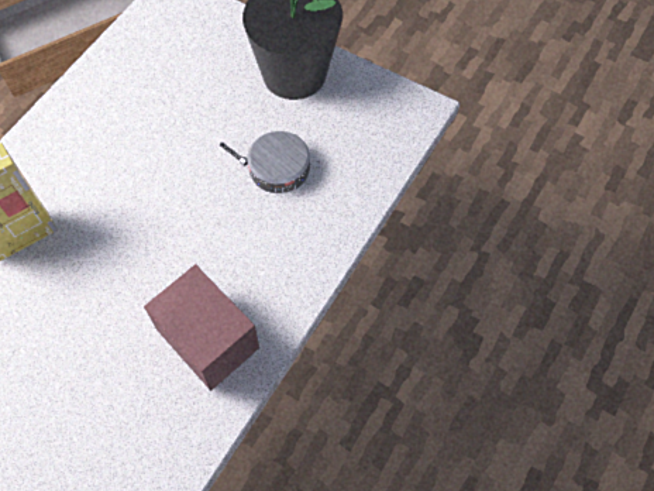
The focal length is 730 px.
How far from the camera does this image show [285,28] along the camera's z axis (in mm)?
968

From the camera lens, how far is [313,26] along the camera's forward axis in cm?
97.0

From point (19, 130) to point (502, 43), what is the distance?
153.8 centimetres

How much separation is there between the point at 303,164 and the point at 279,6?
0.218m

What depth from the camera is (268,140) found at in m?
0.993

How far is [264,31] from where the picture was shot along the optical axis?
38.00 inches

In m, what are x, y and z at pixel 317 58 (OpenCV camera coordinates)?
(-0.013, -0.250, 0.977)

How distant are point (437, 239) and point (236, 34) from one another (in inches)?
36.28

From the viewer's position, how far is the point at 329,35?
96.3 cm

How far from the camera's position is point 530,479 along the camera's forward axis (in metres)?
1.632

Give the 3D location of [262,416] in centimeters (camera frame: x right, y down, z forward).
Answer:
(-14.8, 38.9, 167.4)

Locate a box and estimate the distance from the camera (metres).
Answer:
[203,326], 0.824 metres

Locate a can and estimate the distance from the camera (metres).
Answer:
(278, 161), 0.978 metres

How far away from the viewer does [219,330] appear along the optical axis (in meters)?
0.822

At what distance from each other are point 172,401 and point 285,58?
1.505 feet

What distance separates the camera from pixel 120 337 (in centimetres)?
90.2
